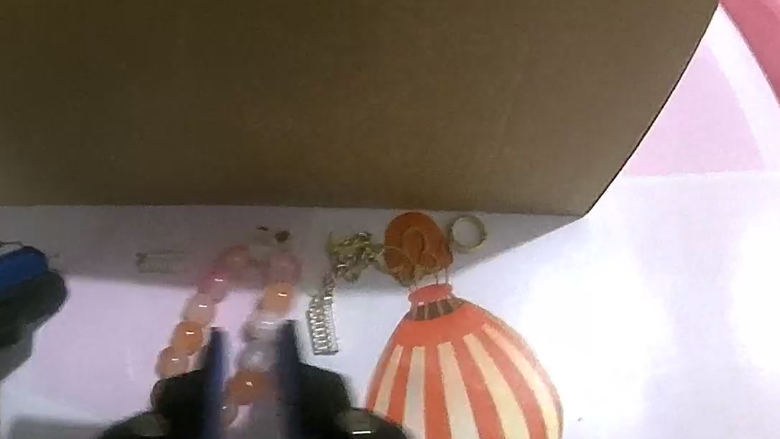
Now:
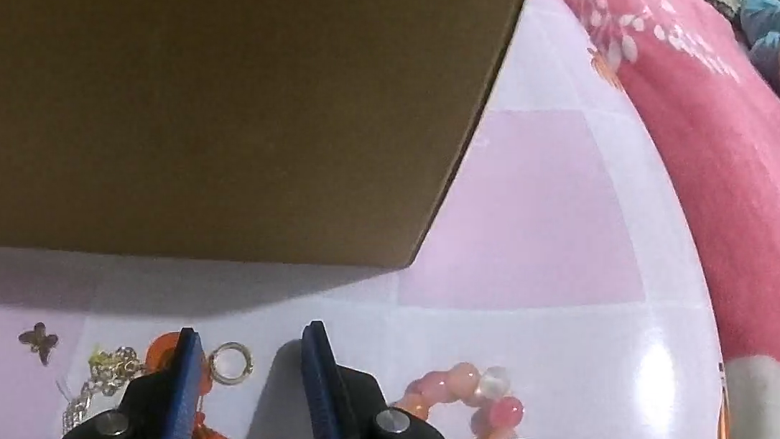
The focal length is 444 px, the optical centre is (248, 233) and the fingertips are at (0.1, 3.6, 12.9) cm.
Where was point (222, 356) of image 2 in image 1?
[456, 229]
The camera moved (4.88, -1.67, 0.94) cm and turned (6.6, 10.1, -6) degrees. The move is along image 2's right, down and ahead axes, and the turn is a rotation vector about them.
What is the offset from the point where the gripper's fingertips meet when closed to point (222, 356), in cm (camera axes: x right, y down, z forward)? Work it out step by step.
Match in image 1: (456, 229)
Lens distortion: too large to triangulate
Estimated depth ~ 12.9 cm
Right of the camera = (x - centre x) * depth / focal length = (222 - 248) * 12.9 / 444 = -0.8 cm
Down from the camera = (y - centre y) * depth / focal length = (356 - 233) * 12.9 / 444 = 3.6 cm
From the fingertips = (right, down, depth) - fingertips = (-0.8, 3.6, 12.9) - (0.1, 3.6, 12.9) = (-0.9, 0.0, 0.0) cm
Between the fingers? yes
